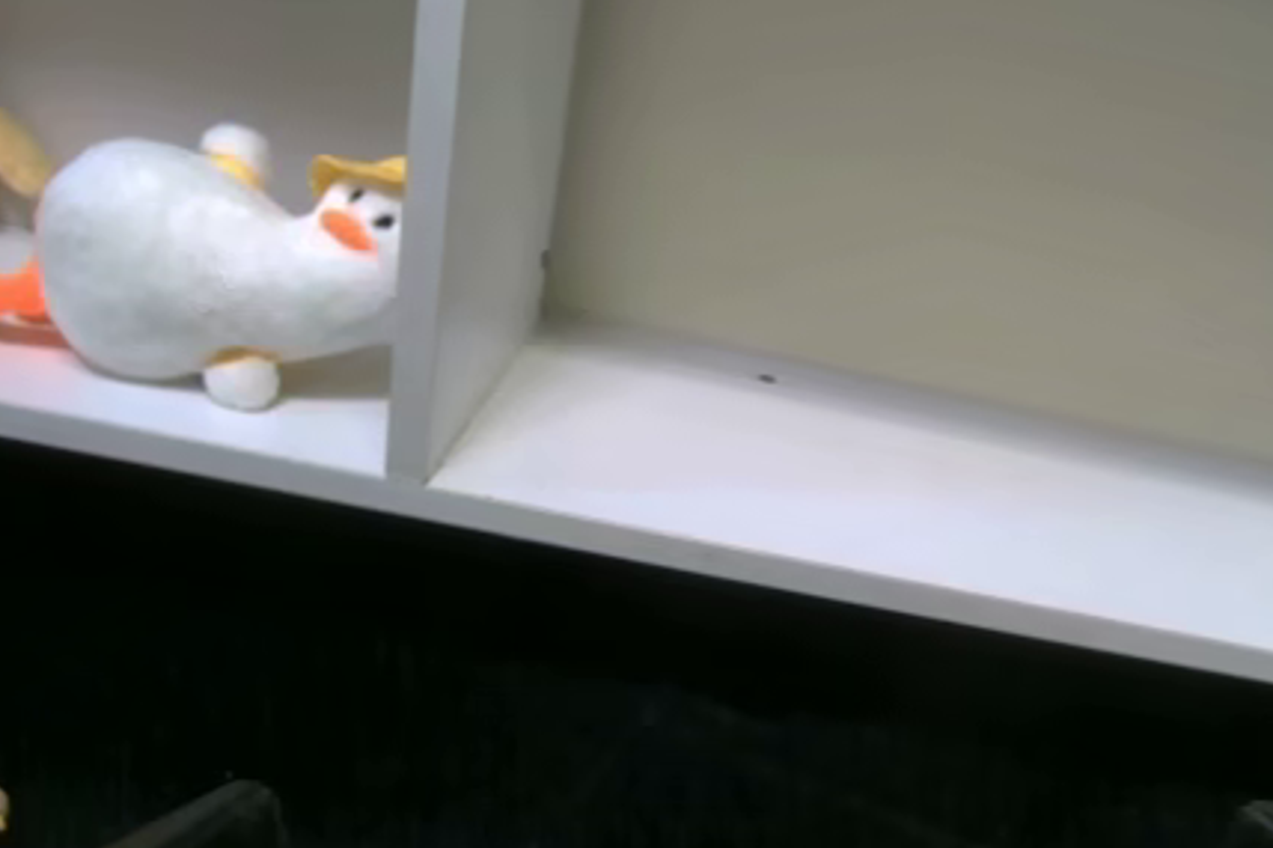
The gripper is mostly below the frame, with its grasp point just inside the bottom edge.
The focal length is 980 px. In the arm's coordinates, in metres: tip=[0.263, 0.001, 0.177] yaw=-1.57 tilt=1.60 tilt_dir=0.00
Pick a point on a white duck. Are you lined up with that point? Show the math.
White duck: pixel (185, 281)
Where the gripper would land, going straight down: below the image
Gap right in the image ≈ -0.169 m
Gap up in the image ≈ 0.207 m
Image right, in the arm's axes = (cos(yaw), sin(yaw)) = (cos(-1.57), sin(-1.57)) = (0.001, -1.000)
Image up, in the arm's axes = (-sin(yaw), cos(yaw)) = (1.000, 0.001)
Move = gap right × image right + gap up × image up = -0.169 × (0.001, -1.000) + 0.207 × (1.000, 0.001) = (0.207, 0.169) m
Target = tip + move = (0.263, 0.001) + (0.207, 0.169) = (0.470, 0.170) m
Distance to move = √(0.207² + 0.169²) = 0.267 m
Lined up (within 0.02 m)? 0.267 ≥ 0.02, so no
